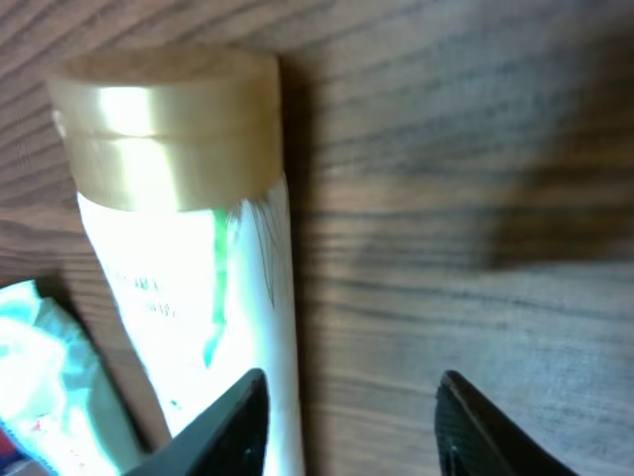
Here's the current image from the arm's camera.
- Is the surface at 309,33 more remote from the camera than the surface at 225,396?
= yep
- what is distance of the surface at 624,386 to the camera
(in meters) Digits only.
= 0.103
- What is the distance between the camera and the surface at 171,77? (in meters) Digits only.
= 0.088
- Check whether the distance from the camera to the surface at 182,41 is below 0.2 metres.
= yep
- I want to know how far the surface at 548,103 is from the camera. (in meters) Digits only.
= 0.088
